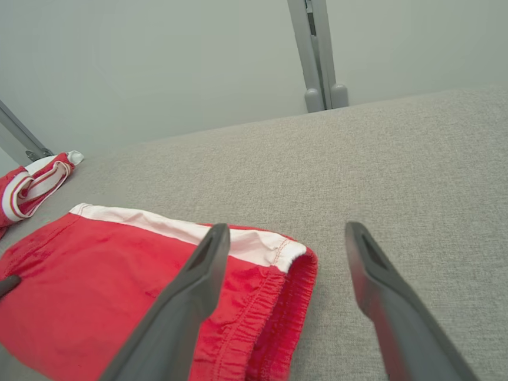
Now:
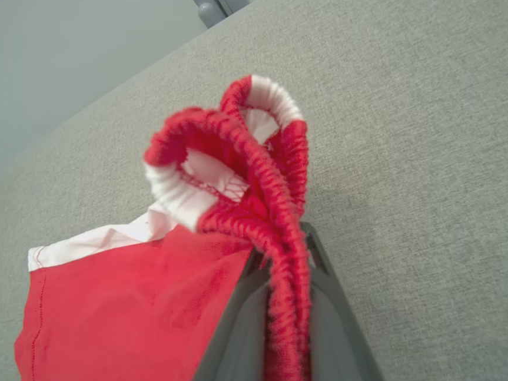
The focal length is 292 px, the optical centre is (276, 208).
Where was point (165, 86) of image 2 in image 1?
[293, 138]
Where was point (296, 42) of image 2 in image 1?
[426, 143]
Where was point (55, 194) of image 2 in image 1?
[165, 188]
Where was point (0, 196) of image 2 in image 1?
[101, 172]
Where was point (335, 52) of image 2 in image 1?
[463, 160]
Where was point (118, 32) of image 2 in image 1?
[234, 84]
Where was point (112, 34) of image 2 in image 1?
[229, 84]
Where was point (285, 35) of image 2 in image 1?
[415, 134]
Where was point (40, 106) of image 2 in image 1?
[138, 115]
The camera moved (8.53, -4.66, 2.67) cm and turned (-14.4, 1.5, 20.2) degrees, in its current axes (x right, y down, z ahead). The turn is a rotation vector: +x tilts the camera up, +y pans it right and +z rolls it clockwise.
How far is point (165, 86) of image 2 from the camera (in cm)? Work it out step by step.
Same point in image 1: (293, 138)
Lens distortion: small
With the camera's turn undone = (293, 138) rotated by (14.4, -1.5, -20.2) degrees = (245, 55)
Disparity in x = 245 - 165 = 80 px
Pixels from centre = 245 - 276 = -31 px
Depth = (focal length × move right - pixels from centre × move ahead) / disparity = (292 × 8.53 - (-31) × 2.67) / 80 = (2490.76 - (-82.77)) / 80 = 2573.53 / 80 = 32.2 cm
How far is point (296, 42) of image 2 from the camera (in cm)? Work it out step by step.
Same point in image 1: (426, 143)
Lens distortion: small
With the camera's turn undone = (426, 143) rotated by (14.4, -1.5, -20.2) degrees = (385, 8)
Disparity in x = 385 - 296 = 89 px
Pixels from centre = 385 - 276 = 109 px
Depth = (focal length × move right - pixels from centre × move ahead) / disparity = (292 × 8.53 - 109 × 2.67) / 89 = (2490.76 - 291.03) / 89 = 2199.73 / 89 = 24.7 cm
